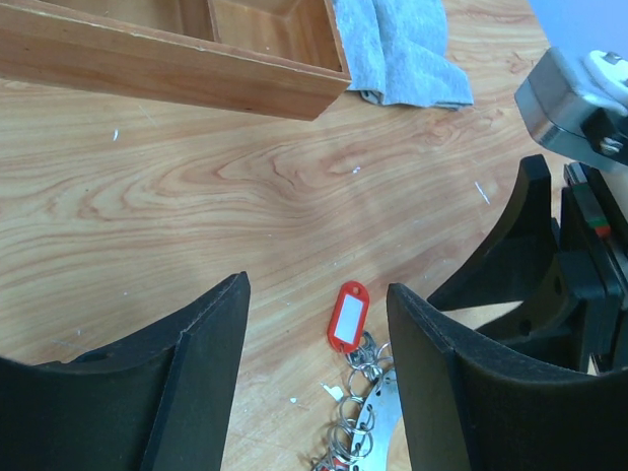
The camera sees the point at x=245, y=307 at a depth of 5.7 in.
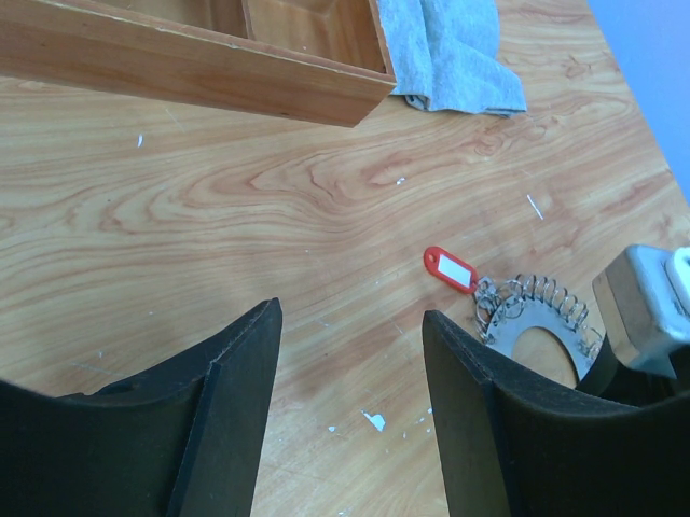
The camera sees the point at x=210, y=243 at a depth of 8.3 in.
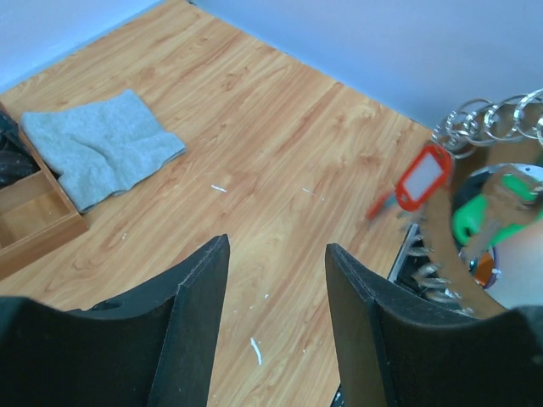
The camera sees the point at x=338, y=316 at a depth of 4.5 in.
